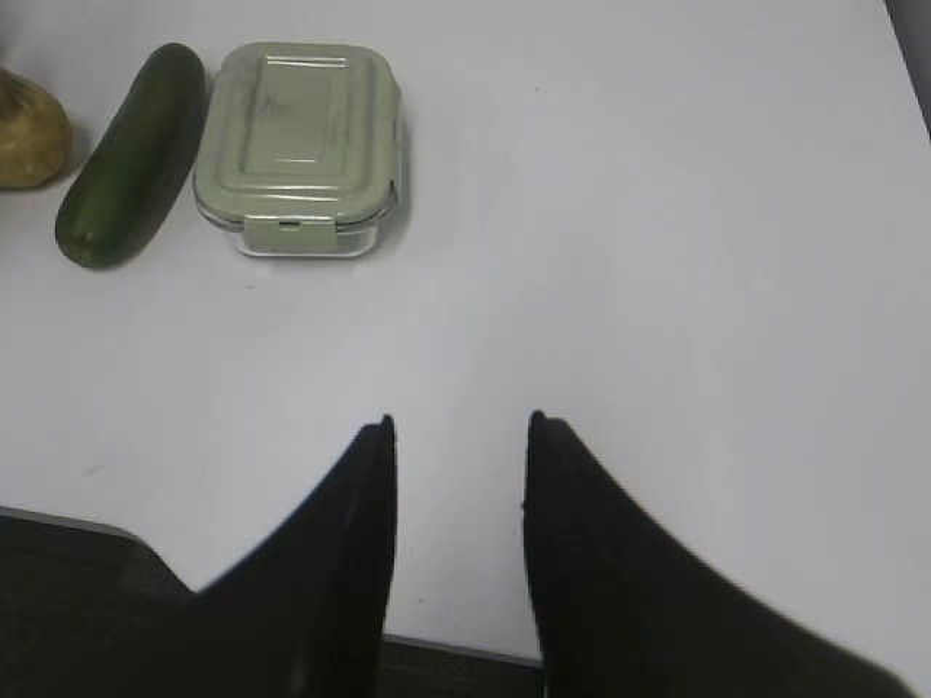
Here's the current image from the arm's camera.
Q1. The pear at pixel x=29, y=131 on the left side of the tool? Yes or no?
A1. Yes

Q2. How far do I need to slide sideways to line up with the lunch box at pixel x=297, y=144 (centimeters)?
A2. Left 8 cm

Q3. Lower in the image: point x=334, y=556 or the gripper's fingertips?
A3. Point x=334, y=556

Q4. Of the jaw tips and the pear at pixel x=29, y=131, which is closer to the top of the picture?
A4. The pear at pixel x=29, y=131

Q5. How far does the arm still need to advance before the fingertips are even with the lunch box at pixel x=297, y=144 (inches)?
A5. 11 in

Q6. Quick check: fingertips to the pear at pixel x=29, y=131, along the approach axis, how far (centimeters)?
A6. 31 cm

